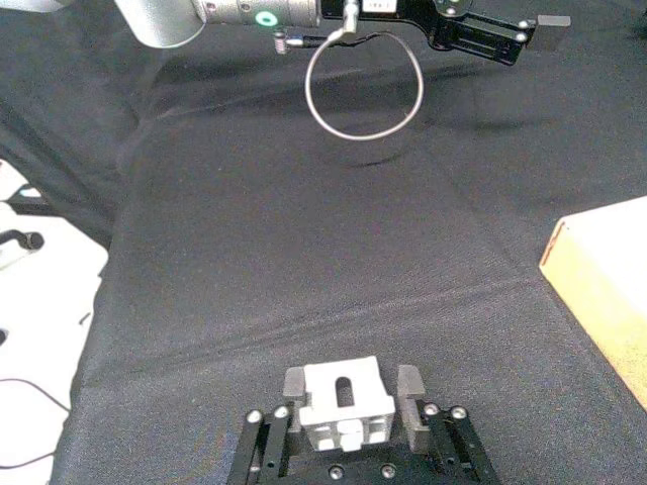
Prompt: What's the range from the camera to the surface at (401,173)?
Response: 29.6 cm.

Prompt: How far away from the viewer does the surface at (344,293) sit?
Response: 23.2 cm.

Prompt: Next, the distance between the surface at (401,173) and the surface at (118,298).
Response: 21.1 cm.

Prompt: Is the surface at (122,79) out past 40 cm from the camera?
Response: Yep.

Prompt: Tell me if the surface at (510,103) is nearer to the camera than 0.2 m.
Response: Nope.

